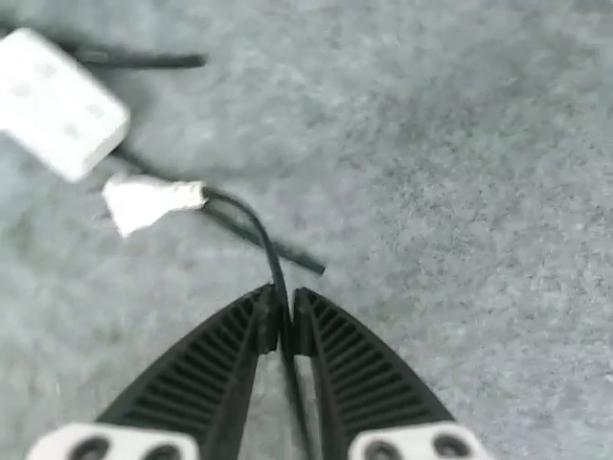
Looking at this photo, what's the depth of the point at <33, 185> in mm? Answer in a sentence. In this image, the depth of the point at <33, 185> is roughly 187 millimetres.
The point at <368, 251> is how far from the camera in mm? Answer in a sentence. Measured from the camera, the point at <368, 251> is 207 millimetres away.
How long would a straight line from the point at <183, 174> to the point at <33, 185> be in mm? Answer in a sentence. The estimated distance from the point at <33, 185> to the point at <183, 174> is 64 millimetres.
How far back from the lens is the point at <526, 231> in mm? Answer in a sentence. The camera sees the point at <526, 231> at a depth of 210 millimetres.
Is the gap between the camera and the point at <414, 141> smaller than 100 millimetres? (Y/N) N.
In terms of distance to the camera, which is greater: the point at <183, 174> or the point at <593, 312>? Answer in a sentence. When the point at <183, 174> and the point at <593, 312> are compared by camera distance, the farther is the point at <593, 312>.
